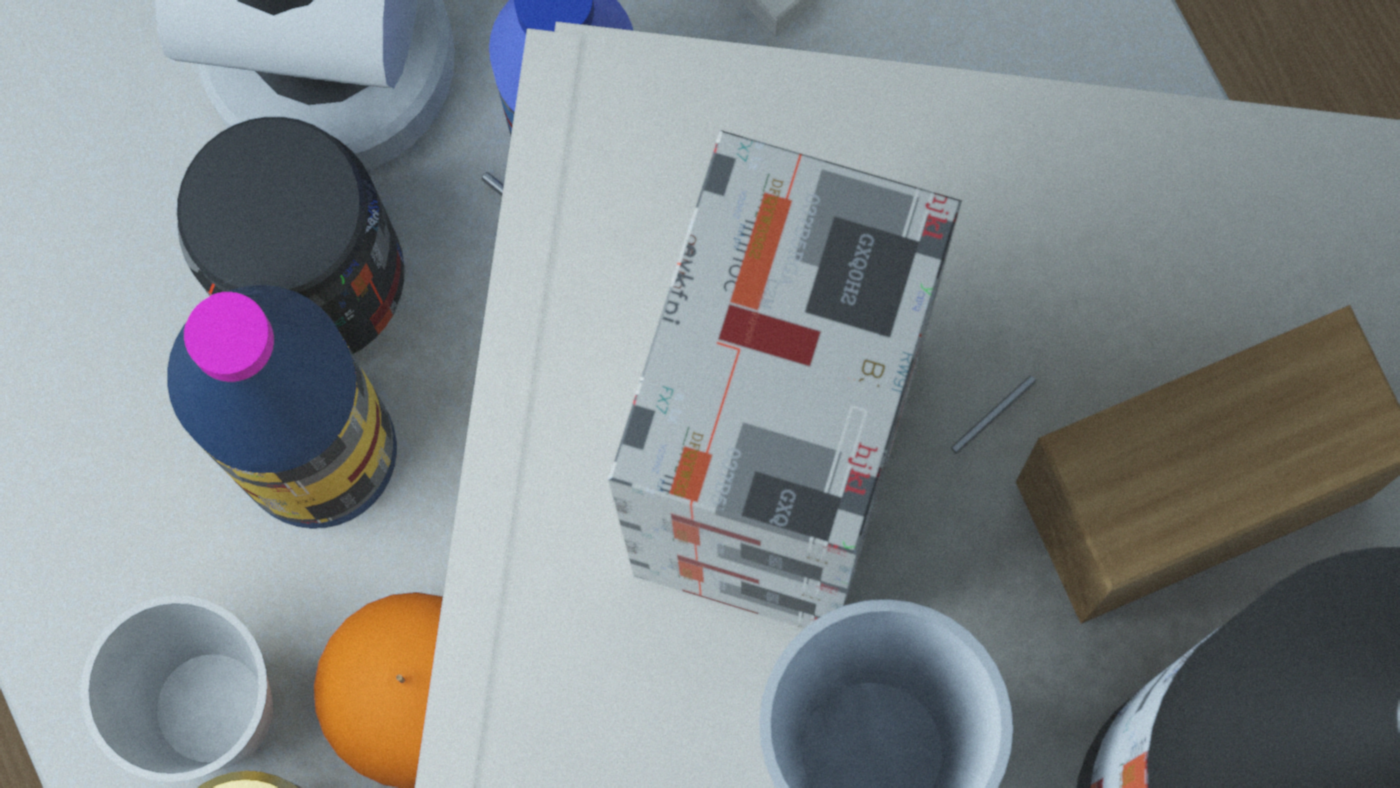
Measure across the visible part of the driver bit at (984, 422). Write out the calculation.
Real span ≈ 3.4 cm
Opposite edges: (953, 451), (1033, 378)
Span in pixels = √((1033 - 953)² + (451 - 378)²) = 108 px
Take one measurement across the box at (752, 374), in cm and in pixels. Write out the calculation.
Real span ≈ 6.4 cm
Opposite edges: (651, 344), (900, 419)
Span in pixels = √((900 - 651)² + (419 - 344)²) = 260 px
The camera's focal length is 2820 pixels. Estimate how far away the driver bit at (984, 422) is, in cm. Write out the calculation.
Depth = focal length × real span / span in pixels = 2820 × 3.4 / 108 = 88.8 cm
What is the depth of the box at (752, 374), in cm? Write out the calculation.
Depth = focal length × real span / span in pixels = 2820 × 6.4 / 260 = 69.4 cm
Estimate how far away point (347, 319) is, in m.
1.176
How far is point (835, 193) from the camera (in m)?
0.705
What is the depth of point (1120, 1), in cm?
126.2
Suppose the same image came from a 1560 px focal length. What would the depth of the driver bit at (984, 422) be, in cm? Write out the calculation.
Depth = focal length × real span / span in pixels = 1560 × 3.4 / 108 = 49.1 cm
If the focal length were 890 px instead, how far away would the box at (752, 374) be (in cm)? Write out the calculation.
Depth = focal length × real span / span in pixels = 890 × 6.4 / 260 = 21.9 cm
